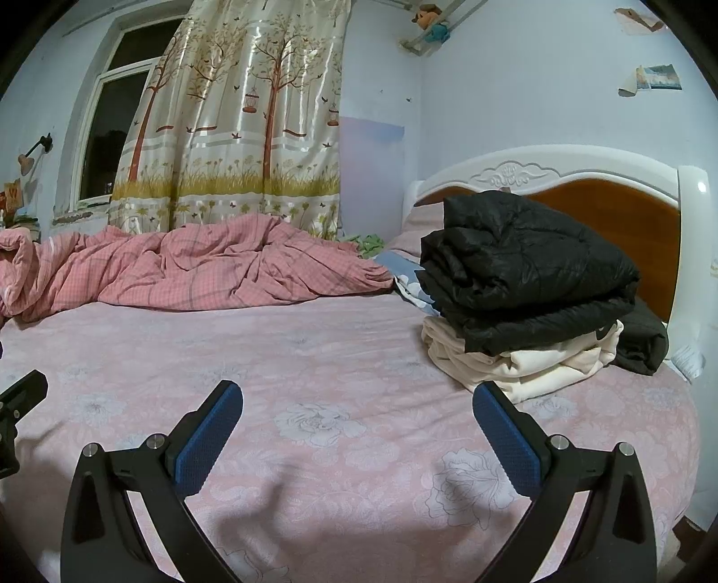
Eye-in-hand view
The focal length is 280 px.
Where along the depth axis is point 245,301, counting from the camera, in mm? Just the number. 555
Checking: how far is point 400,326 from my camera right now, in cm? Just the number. 52.8
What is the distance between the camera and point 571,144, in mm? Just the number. 581
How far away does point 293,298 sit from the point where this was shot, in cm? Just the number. 61.7
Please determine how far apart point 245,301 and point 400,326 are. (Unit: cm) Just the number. 32.6
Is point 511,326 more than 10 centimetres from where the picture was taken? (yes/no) yes
